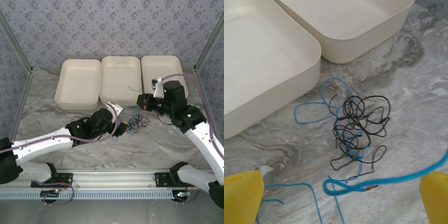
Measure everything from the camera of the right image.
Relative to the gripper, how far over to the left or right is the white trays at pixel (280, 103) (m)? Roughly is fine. 0.11m to the left
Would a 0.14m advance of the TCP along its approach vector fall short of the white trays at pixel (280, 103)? yes
